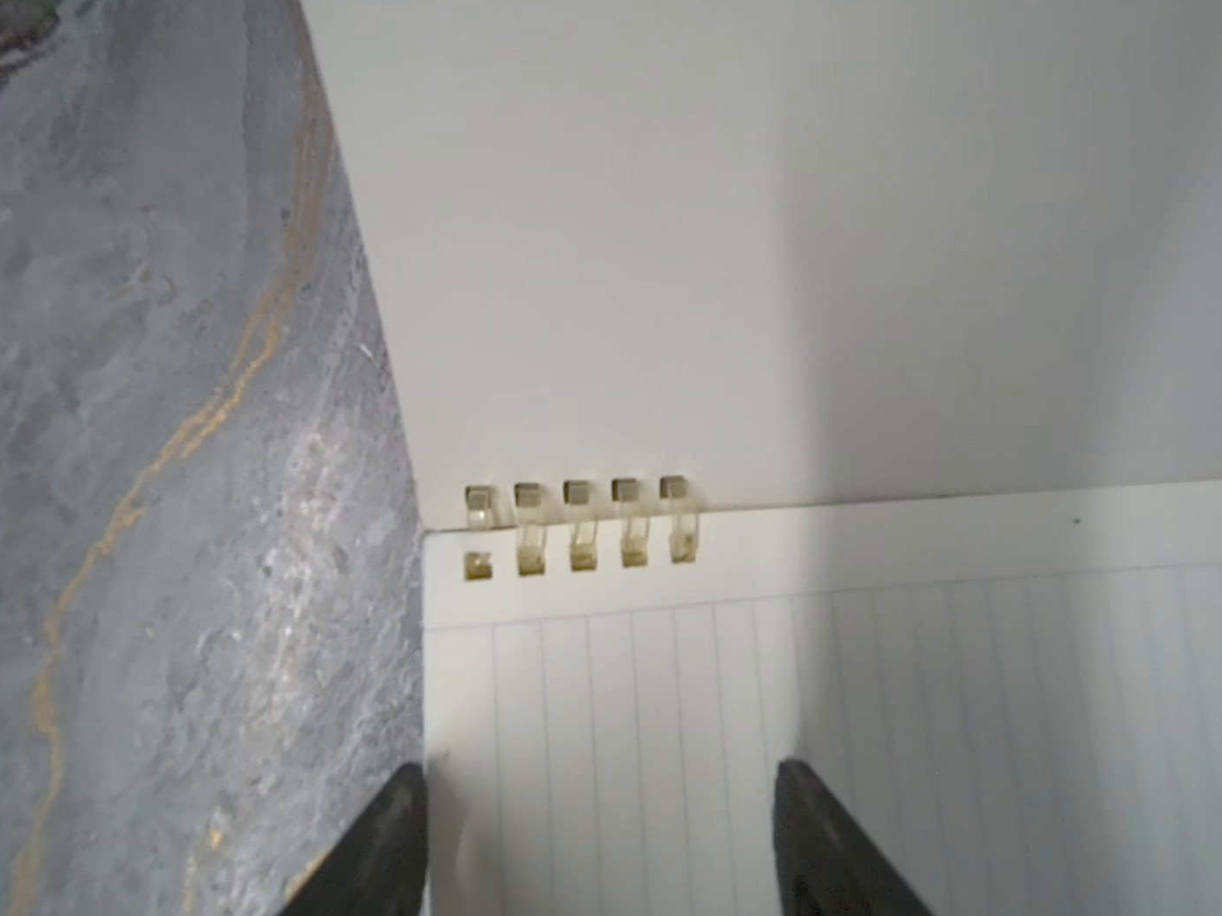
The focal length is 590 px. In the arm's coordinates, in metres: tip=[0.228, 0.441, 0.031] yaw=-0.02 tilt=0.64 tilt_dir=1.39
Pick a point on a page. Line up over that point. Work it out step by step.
Page: pixel (1125, 701)
Spot straight below the gripper: (601, 761)
Gap right in the image ≈ 0.107 m
Gap up in the image ≈ 0.010 m
Image right, in the arm's axes = (cos(yaw), sin(yaw)) = (cos(-0.02), sin(-0.02)) = (1.000, -0.020)
Image up, in the arm's axes = (-sin(yaw), cos(yaw)) = (0.020, 1.000)
Move = gap right × image right + gap up × image up = 0.107 × (1.000, -0.020) + 0.010 × (0.020, 1.000) = (0.107, 0.008) m
New position = tip + move = (0.228, 0.441) + (0.107, 0.008) = (0.335, 0.449) m
Length of the move = √(0.107² + 0.008²) = 0.107 m
Lined up to begin with (within 0.02 m)? 0.107 ≥ 0.02, so no
